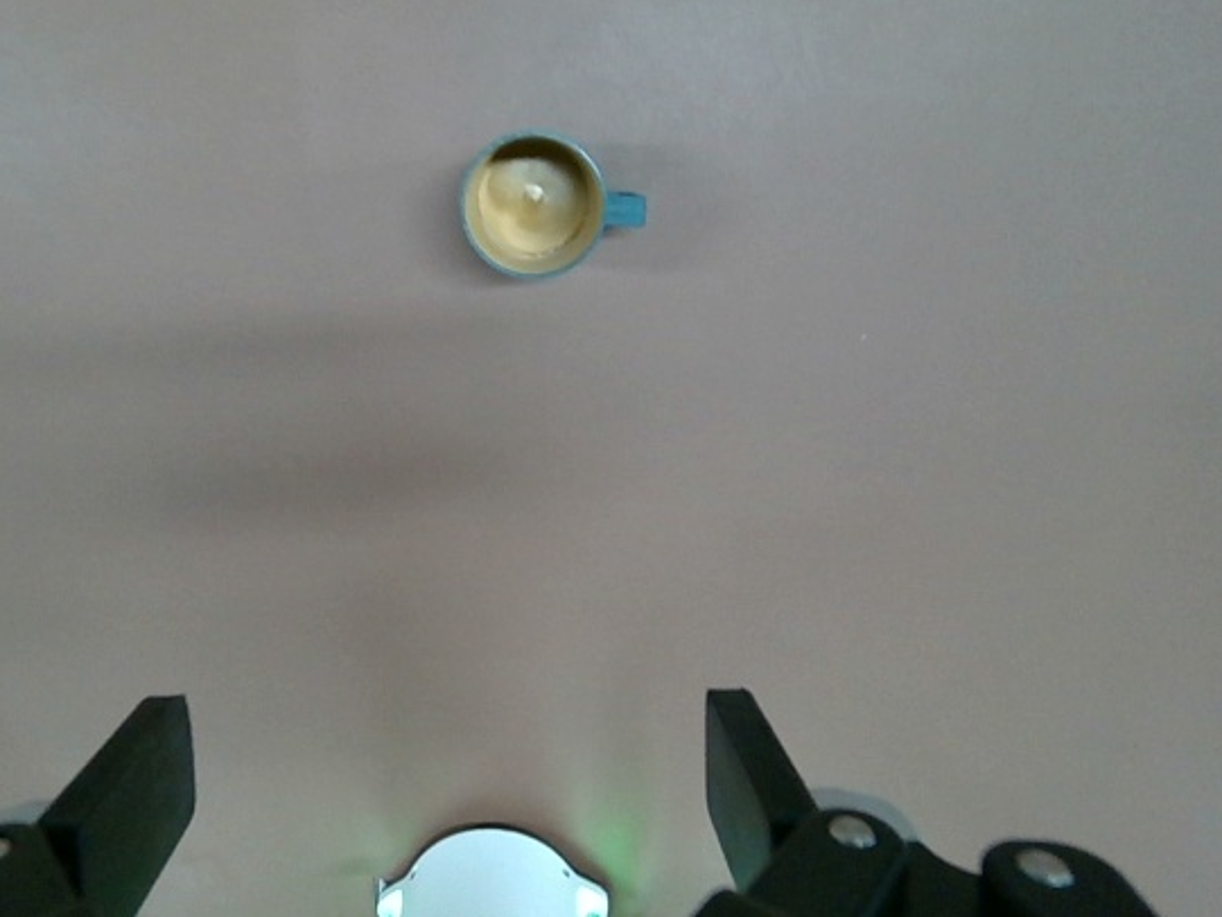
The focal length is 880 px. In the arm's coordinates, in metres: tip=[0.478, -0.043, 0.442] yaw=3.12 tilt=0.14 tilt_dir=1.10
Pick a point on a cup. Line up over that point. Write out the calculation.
Cup: pixel (538, 206)
Where the gripper would land: (524, 319)
Offset right in the image ~ 0.009 m
Offset up in the image ~ 0.076 m
Image right, in the arm's axes = (cos(yaw), sin(yaw)) = (cos(3.12), sin(3.12)) = (-1.000, 0.022)
Image up, in the arm's axes = (-sin(yaw), cos(yaw)) = (-0.022, -1.000)
Move = offset right * image right + offset up * image up = 0.009 * (-1.000, 0.022) + 0.076 * (-0.022, -1.000) = (-0.011, -0.076) m
Goal = tip + move = (0.478, -0.043) + (-0.011, -0.076) = (0.467, -0.119) m
Distance to move = sqrt((-0.011)**2 + (-0.076)**2) = 0.077 m
Lined up already (within 0.02 m)? 0.077 >= 0.02, so no
